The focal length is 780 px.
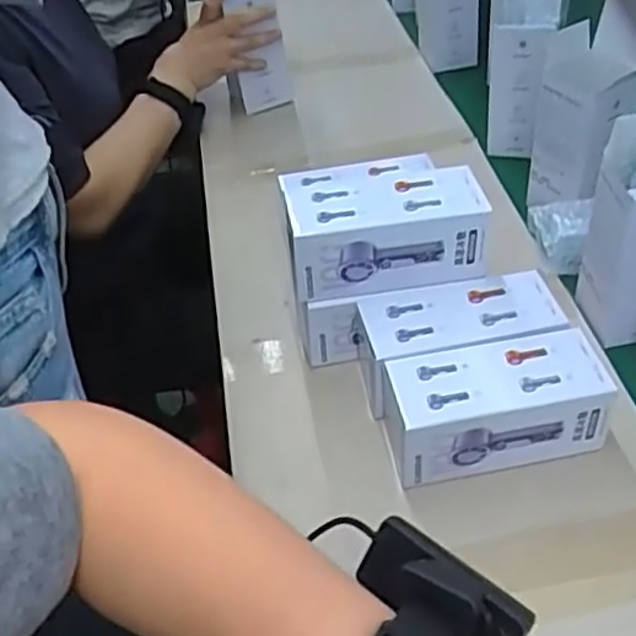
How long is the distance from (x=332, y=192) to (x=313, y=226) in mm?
45

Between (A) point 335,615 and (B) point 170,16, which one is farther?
(B) point 170,16

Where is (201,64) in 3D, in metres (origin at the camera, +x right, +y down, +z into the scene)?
(-0.150, -0.330, 1.023)

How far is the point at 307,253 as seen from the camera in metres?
0.628

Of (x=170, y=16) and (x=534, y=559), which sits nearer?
(x=534, y=559)

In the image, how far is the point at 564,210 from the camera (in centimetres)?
78.2

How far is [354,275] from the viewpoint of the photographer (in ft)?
2.128

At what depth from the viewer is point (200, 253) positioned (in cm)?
101.1

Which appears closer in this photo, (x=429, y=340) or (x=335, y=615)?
(x=335, y=615)

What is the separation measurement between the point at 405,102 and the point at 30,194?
711 mm

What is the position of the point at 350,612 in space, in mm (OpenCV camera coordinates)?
(12, 103, 273)

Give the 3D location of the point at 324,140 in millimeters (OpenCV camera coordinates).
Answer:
(10, -247, 1088)

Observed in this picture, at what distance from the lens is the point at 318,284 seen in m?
0.651

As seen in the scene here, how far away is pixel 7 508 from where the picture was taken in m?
0.248

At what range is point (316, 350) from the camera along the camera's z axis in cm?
69.6

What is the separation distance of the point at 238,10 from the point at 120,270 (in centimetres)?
36.6

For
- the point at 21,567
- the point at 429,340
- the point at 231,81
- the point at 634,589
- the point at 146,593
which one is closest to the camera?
the point at 21,567

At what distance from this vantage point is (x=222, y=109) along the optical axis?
1.056 meters

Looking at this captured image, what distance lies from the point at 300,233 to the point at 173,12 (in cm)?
136.2

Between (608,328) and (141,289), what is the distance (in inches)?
23.27

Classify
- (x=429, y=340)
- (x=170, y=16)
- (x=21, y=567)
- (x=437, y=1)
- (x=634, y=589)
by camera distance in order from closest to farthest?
(x=21, y=567), (x=634, y=589), (x=429, y=340), (x=437, y=1), (x=170, y=16)

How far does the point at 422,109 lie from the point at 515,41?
0.712ft

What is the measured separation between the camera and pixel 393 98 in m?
1.095
